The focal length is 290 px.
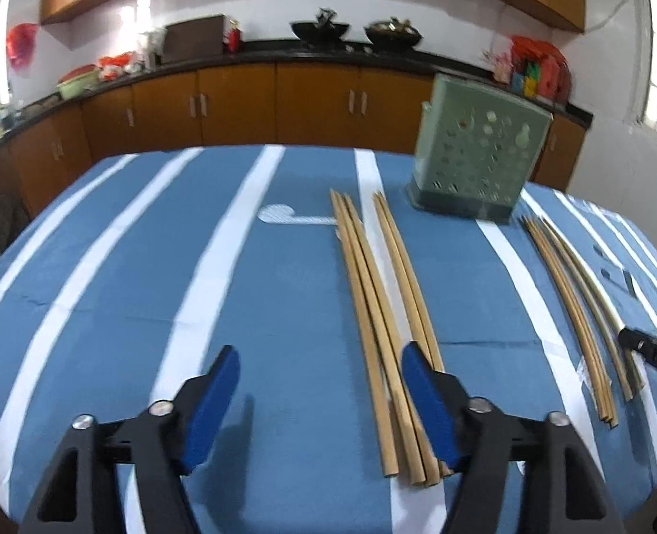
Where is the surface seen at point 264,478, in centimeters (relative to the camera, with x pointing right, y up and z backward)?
(-2.9, -9.8, -10.8)

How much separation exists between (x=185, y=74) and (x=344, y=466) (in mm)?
1510

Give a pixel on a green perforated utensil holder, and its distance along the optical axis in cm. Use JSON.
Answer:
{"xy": [478, 154], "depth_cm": 25.0}

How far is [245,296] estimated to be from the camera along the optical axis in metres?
0.192

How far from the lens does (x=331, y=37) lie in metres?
1.165

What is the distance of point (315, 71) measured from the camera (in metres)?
1.104

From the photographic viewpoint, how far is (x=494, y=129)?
228 mm

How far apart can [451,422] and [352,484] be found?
0.075 metres

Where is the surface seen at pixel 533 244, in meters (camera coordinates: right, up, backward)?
(0.233, 0.026, -0.275)

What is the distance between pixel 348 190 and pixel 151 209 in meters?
0.217

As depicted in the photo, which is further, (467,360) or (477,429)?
(467,360)

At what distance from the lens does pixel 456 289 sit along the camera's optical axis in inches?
8.36

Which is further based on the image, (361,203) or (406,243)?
(361,203)

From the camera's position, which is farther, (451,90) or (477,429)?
(451,90)

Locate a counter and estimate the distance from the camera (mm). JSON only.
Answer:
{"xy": [274, 101], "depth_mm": 1188}

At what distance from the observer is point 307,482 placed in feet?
0.357

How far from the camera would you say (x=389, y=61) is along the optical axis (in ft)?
3.542

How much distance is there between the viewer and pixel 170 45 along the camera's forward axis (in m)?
1.248

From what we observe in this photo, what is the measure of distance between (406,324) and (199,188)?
0.865ft
